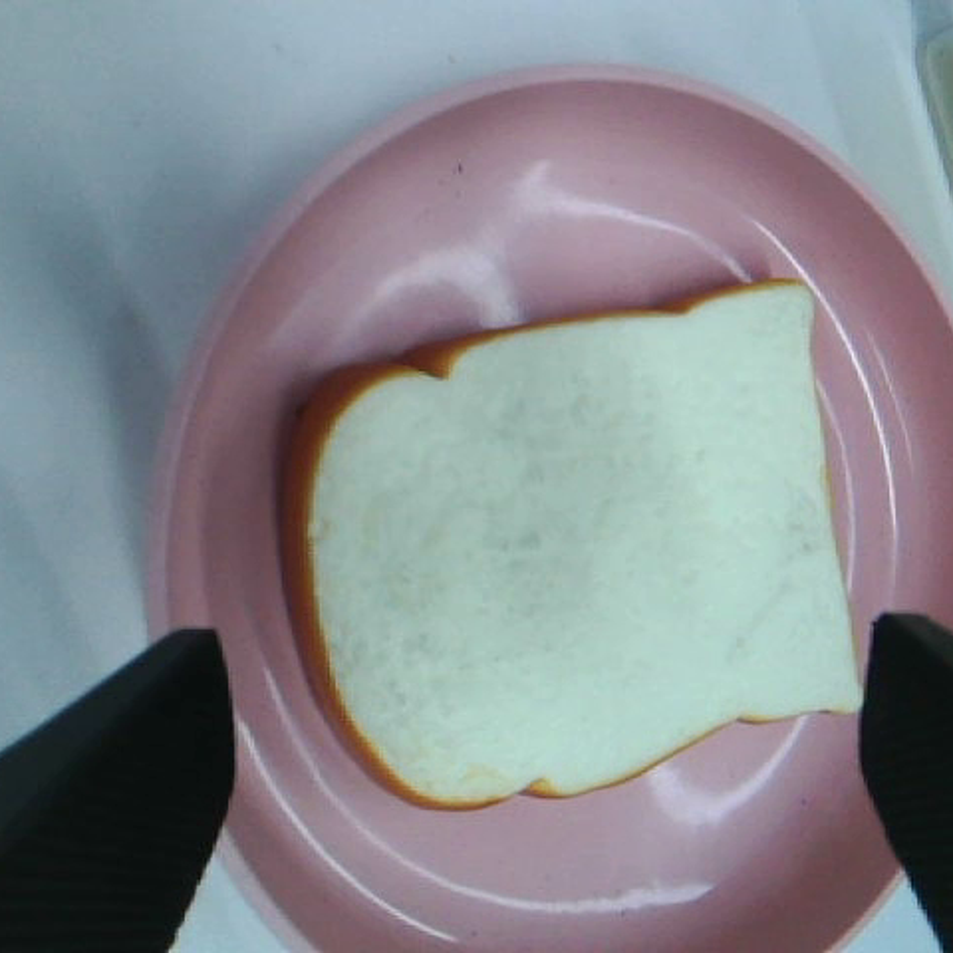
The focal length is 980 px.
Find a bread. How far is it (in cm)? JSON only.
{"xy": [560, 550], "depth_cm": 20.6}
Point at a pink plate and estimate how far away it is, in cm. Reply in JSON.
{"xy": [539, 193], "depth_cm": 22.5}
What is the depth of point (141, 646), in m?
0.196
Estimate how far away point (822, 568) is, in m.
0.240
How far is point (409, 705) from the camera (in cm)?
19.3
